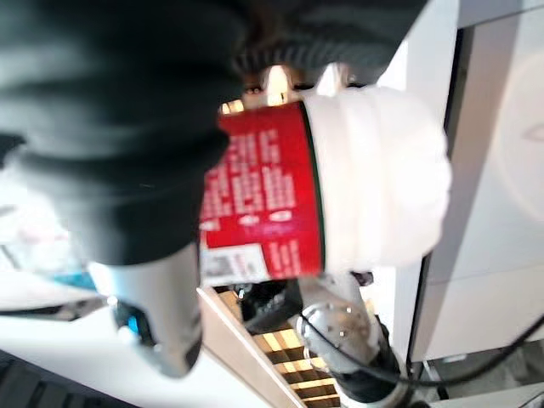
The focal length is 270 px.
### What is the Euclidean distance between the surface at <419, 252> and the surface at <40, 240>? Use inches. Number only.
5.4

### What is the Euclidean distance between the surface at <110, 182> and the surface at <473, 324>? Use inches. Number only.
32.0

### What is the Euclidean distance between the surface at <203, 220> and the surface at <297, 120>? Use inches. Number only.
1.8

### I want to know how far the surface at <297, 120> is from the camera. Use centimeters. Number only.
8.9

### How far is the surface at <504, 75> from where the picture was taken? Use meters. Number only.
0.285

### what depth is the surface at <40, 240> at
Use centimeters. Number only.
9.7

